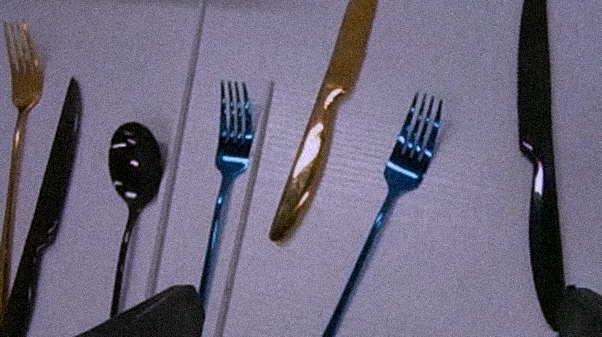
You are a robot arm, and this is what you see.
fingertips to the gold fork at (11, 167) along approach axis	222 mm.
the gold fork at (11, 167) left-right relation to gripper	Left.
